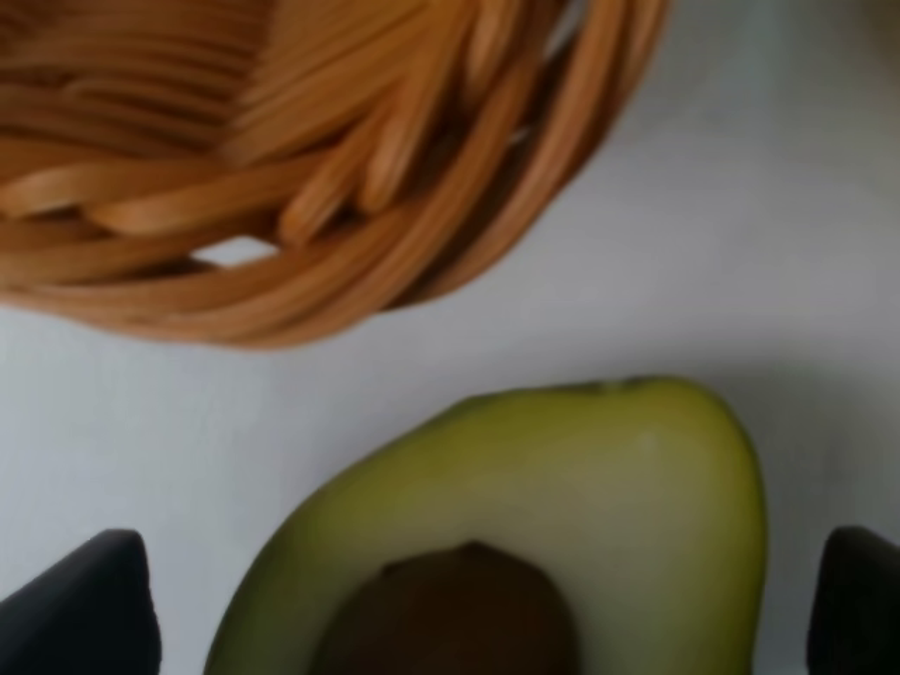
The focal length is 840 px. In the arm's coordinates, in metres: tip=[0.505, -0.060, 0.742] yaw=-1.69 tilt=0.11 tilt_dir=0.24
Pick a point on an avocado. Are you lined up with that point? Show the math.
Avocado: pixel (563, 521)
Going straight down, the gripper lands at: (481, 561)
Offset right in the image ≈ 0.011 m
Offset up in the image ≈ 0.007 m
Image right, in the arm's axes = (cos(yaw), sin(yaw)) = (cos(-1.69), sin(-1.69)) = (-0.119, -0.993)
Image up, in the arm's axes = (-sin(yaw), cos(yaw)) = (0.993, -0.119)
Move = offset right × image right + offset up × image up = 0.011 × (-0.119, -0.993) + 0.007 × (0.993, -0.119) = (0.006, -0.012) m
Target = tip + move = (0.505, -0.060) + (0.006, -0.012) = (0.511, -0.072) m
Length of the move = √(0.006² + (-0.012)²) = 0.013 m
Lined up (within 0.02 m)? 0.013 < 0.02, so yes
